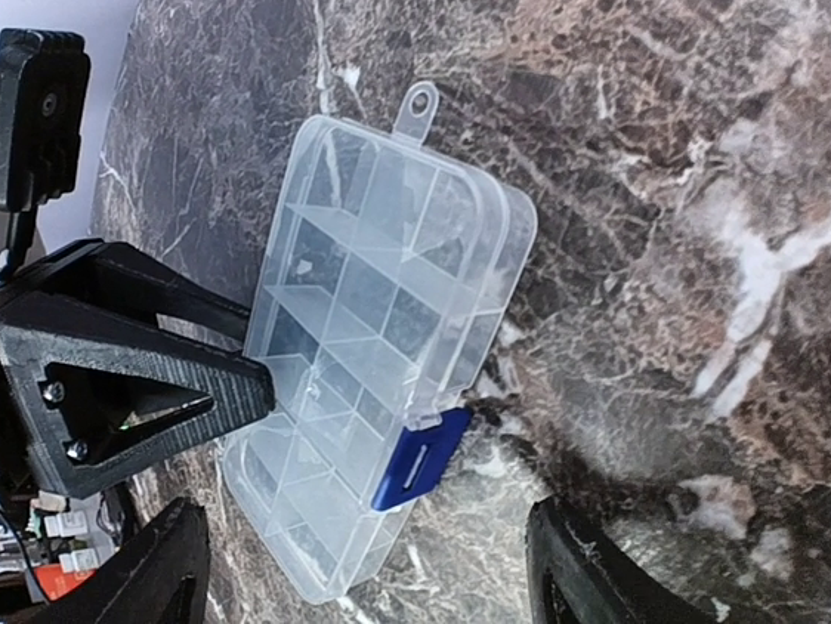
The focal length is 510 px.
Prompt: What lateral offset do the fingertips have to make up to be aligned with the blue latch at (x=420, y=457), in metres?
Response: right 0.012 m

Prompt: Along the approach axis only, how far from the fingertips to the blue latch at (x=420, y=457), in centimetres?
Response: 1.8 cm

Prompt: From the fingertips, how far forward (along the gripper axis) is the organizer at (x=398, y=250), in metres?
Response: 0.043 m

